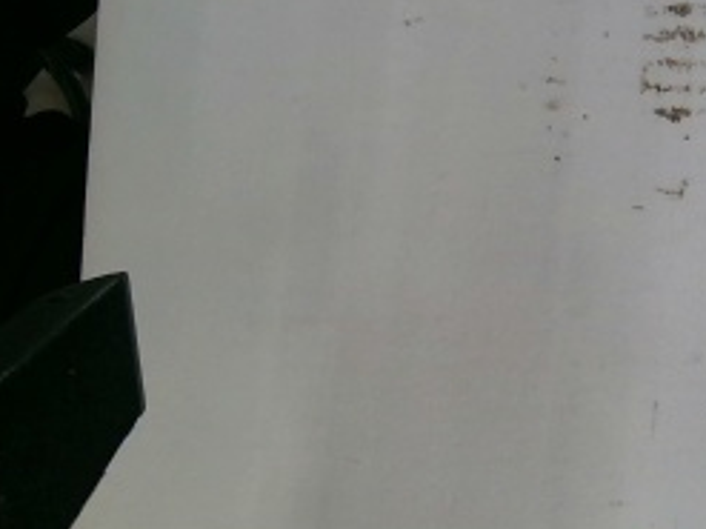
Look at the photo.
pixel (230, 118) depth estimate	9.7 inches
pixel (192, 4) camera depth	9.6 inches
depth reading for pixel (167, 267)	9.6 inches
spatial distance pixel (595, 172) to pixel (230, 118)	6.0 inches
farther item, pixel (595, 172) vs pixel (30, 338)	pixel (595, 172)
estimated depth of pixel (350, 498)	9.9 inches
